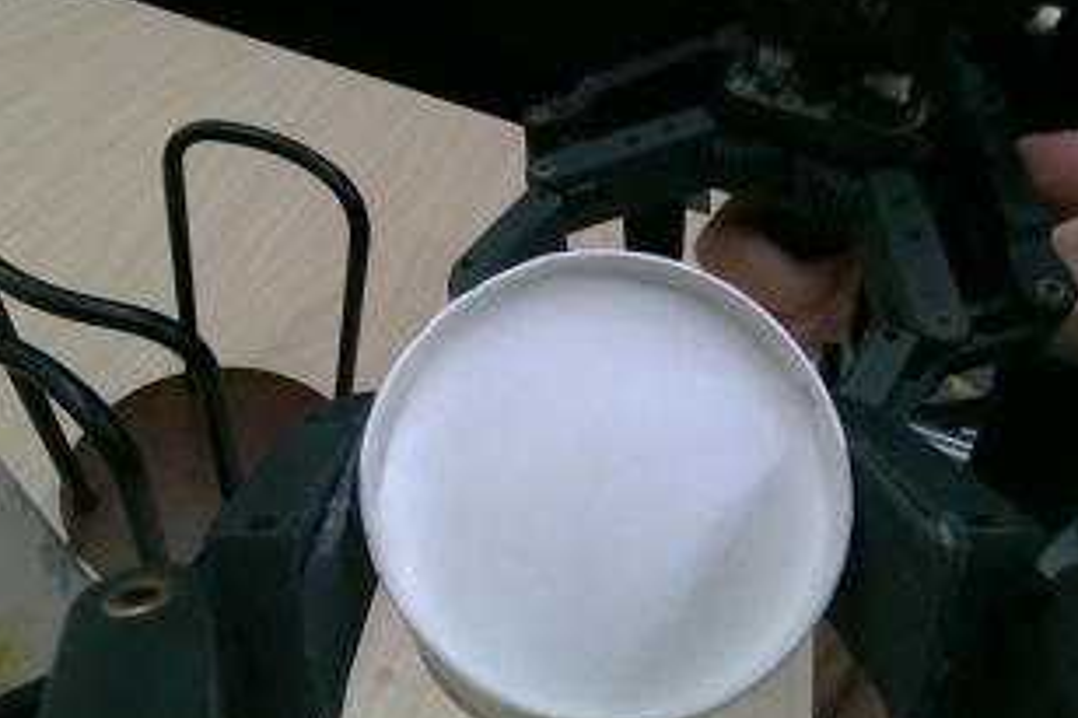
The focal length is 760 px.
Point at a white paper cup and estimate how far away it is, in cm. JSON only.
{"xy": [603, 460], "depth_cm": 8.3}
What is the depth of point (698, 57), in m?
0.20
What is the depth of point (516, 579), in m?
0.08
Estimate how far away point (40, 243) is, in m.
0.36
